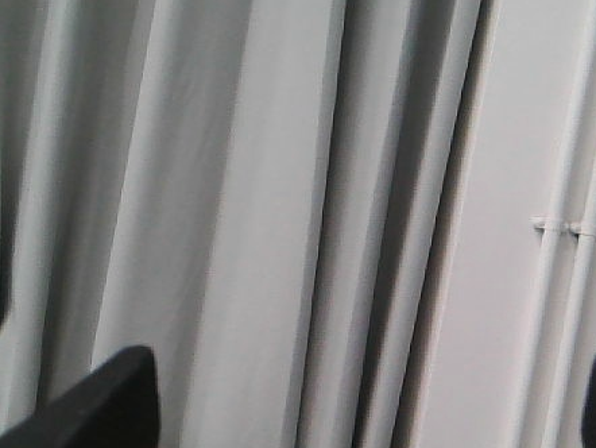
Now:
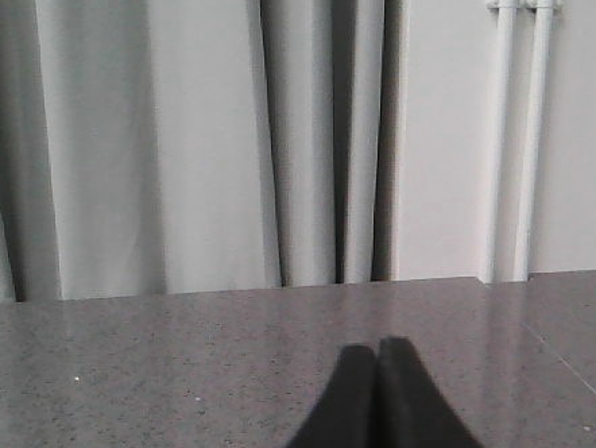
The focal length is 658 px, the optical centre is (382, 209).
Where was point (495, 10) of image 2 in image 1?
[540, 230]
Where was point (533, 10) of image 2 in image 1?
[576, 235]
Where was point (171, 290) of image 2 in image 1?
out of view
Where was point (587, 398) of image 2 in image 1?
out of view
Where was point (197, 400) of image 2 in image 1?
out of view
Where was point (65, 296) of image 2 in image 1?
hidden
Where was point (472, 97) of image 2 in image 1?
[509, 306]
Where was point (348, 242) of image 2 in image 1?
[367, 431]
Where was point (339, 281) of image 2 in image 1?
out of view
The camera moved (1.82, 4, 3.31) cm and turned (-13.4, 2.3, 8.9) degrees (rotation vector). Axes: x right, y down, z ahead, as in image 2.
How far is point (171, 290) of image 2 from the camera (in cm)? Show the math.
In image 1: out of view, so can't triangulate
Depth ≈ 81.9 cm
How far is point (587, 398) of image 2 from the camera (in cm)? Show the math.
In image 1: out of view, so can't triangulate
Depth ≈ 59.9 cm
